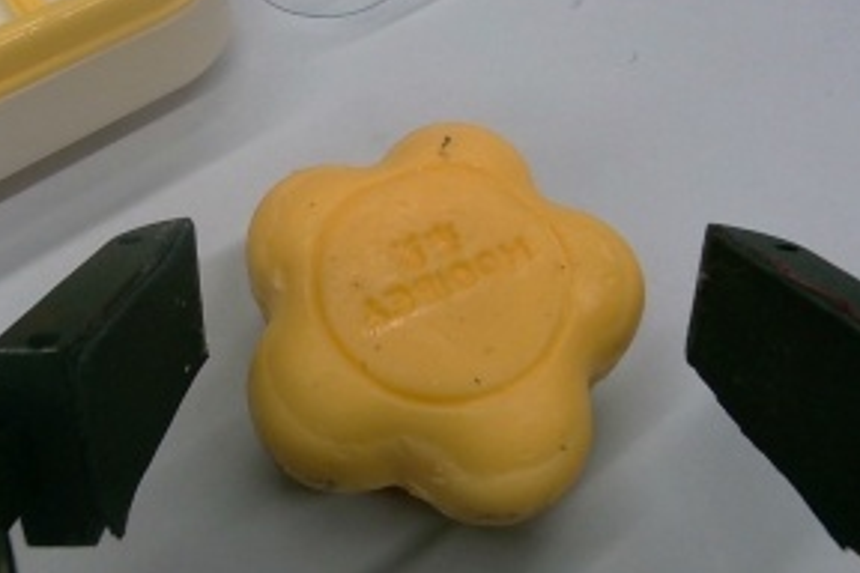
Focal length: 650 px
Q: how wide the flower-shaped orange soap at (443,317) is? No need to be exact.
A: ~6 centimeters
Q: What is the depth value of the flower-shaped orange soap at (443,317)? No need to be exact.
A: ~9 centimeters
